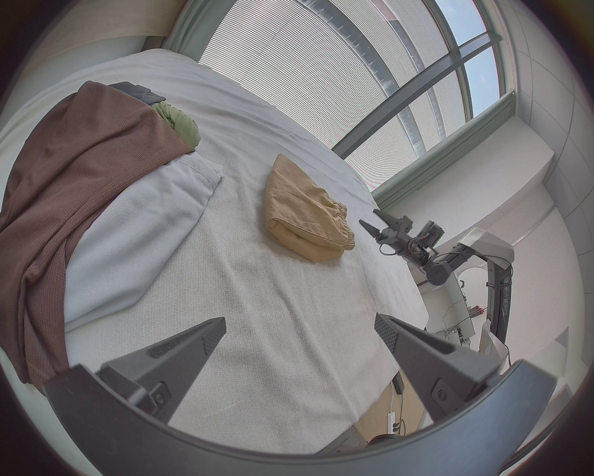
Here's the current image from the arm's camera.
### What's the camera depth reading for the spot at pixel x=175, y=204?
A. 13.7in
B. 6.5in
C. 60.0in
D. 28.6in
B.

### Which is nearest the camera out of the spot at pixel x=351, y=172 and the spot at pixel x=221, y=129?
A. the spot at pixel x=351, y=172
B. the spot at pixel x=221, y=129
B.

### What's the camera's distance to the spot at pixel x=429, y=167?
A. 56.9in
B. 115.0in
A.

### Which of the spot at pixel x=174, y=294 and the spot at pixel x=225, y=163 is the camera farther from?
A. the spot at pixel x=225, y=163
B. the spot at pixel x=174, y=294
A.

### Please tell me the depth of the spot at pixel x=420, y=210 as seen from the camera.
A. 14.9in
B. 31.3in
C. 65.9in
C.

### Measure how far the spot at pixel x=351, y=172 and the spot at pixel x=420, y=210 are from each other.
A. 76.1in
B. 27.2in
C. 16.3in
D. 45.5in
D.

